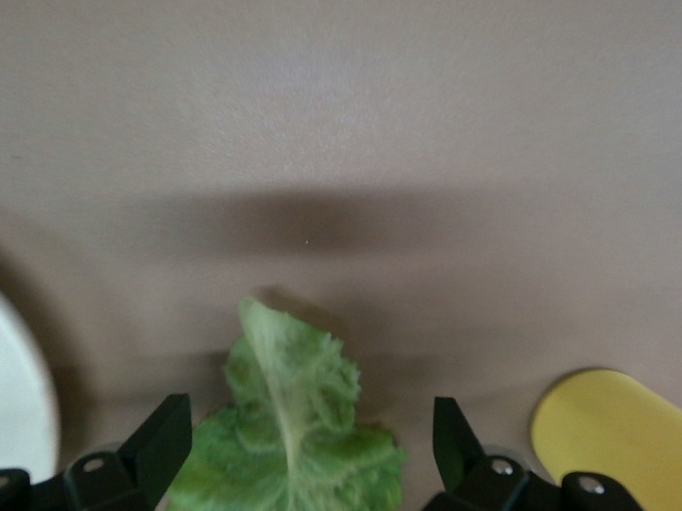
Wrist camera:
| the spot at pixel <201, 488> camera range | 7.5 inches |
| depth margin the leaf located at <289, 437> over the spot at pixel <74, 472> | 3.2 inches |
| spatial distance the leaf located at <289, 437> to the spot at pixel <620, 434> | 5.5 inches |
| sensor-to-spot at pixel <243, 75> distance | 6.7 inches |
| the spot at pixel <355, 181> observed depth | 7.2 inches |
| distance between the spot at pixel <212, 194> and the spot at pixel <243, 75> | 2.0 inches |
| the spot at pixel <212, 194> depth value | 7.1 inches |
